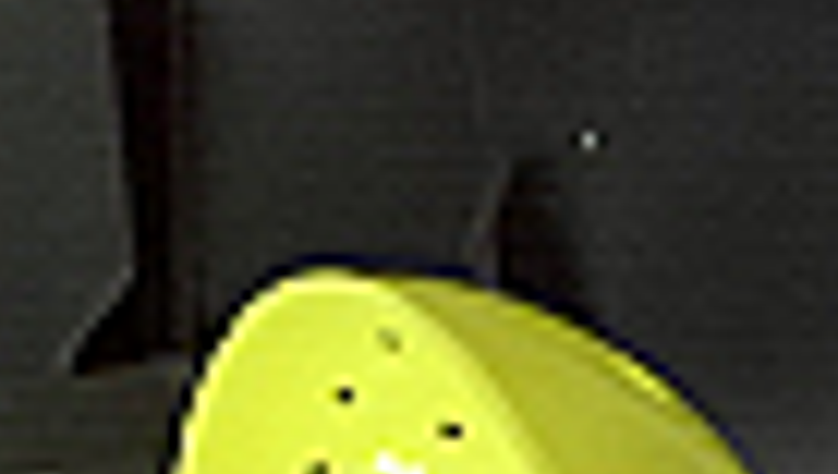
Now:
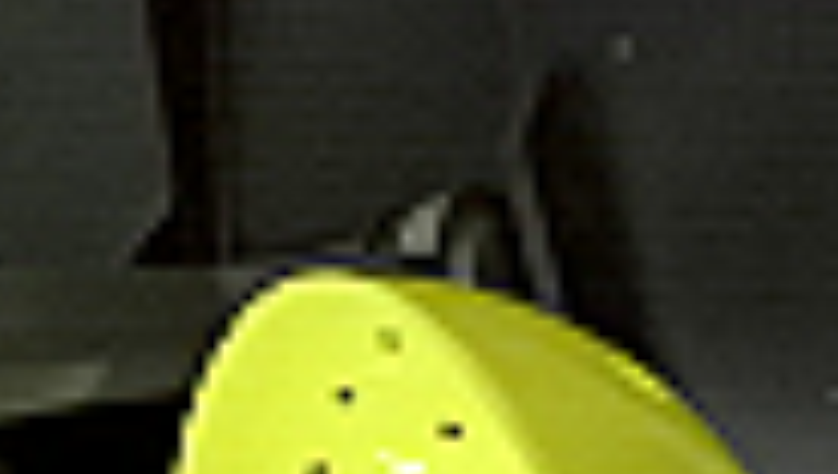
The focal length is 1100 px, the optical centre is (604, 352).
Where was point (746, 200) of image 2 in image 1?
[710, 293]
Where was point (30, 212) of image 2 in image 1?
out of view
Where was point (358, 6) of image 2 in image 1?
[327, 83]
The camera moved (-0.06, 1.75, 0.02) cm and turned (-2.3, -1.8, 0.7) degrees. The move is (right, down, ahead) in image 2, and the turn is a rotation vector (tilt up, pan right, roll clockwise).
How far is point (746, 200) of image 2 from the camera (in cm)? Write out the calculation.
In image 1: (710, 293)
Lens distortion: small
Corrected for the turn = (710, 293) rotated by (2.3, 1.8, -0.7) degrees = (744, 247)
Disparity in y = 247 - 200 = 47 px
Pixels from centre = 247 - 352 = -105 px
Depth = (focal length * move down - pixels from centre * move ahead) / disparity = (1100 * 1.75 - (-105) * 0.02) / 47 = (1925 - (-2.1)) / 47 = 1927.1 / 47 = 41.0 cm
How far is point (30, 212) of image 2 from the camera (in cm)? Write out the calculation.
In image 1: out of view, so can't triangulate
Estimated depth ~ 57.1 cm
